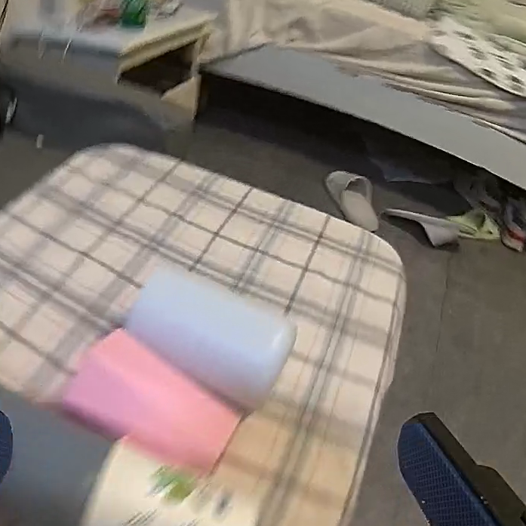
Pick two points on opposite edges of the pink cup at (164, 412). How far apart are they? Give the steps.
True size ≈ 9.7 cm
Opposite edges: (80, 362), (224, 448)
Apparent size = √((224 − 80)² + (448 − 362)²) = 168 px
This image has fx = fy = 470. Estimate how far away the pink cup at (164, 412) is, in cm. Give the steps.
Depth = focal length × true size ÷ apparent size = 470 × 9.7 ÷ 168 = 27.1 cm
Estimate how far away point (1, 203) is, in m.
0.776
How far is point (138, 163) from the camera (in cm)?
53.9
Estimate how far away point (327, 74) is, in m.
1.322
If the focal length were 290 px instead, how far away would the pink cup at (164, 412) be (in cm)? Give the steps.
Depth = focal length × true size ÷ apparent size = 290 × 9.7 ÷ 168 = 16.7 cm
